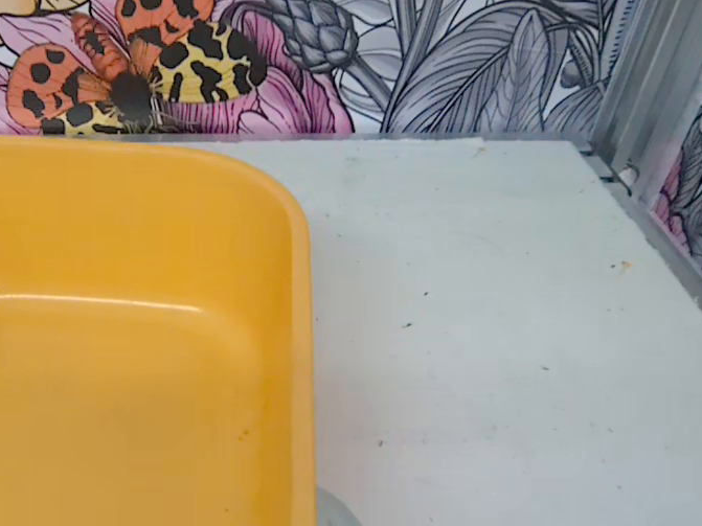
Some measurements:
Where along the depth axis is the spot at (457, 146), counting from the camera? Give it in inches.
17.1 inches

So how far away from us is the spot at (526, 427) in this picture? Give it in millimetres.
268 millimetres

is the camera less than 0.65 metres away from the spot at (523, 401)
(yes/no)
yes

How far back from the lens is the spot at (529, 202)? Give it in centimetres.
39.6 centimetres

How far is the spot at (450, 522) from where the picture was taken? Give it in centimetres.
23.0 centimetres

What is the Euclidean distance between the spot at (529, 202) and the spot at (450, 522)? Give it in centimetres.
20.5 centimetres

